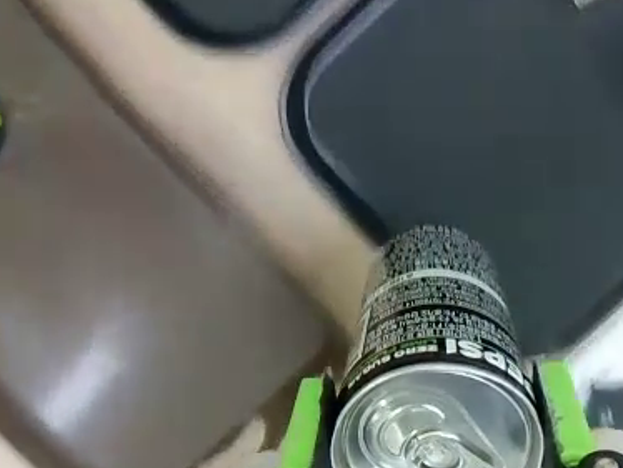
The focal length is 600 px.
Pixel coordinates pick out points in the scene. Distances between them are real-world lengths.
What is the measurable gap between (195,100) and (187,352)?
0.175 meters

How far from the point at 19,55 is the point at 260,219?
0.211 metres

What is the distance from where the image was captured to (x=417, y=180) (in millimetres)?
378

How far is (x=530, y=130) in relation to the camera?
363 millimetres

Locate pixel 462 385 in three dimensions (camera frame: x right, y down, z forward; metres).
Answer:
(0.030, 0.031, 0.117)

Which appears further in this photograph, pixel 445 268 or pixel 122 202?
pixel 122 202

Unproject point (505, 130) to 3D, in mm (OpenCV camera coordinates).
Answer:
(122, -67, 365)

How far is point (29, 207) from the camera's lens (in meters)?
0.408

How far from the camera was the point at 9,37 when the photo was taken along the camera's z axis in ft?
1.247

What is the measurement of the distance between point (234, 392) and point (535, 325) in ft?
0.726

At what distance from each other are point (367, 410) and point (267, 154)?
28.0 cm

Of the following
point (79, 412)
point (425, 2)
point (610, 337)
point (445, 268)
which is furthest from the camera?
point (610, 337)

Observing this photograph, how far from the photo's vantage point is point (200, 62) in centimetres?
37.4

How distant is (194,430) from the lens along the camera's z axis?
43.9 centimetres

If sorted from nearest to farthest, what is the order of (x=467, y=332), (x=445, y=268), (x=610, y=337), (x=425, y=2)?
(x=467, y=332) → (x=445, y=268) → (x=425, y=2) → (x=610, y=337)

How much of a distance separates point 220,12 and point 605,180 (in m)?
0.275

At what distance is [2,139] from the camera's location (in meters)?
0.397

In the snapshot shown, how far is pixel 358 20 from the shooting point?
1.178ft

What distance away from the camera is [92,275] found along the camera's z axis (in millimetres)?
416

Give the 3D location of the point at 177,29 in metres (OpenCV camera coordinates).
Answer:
(-0.089, -0.131, 0.368)

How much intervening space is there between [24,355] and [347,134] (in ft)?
1.002

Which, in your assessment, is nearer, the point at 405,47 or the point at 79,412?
the point at 405,47

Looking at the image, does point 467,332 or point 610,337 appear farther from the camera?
point 610,337
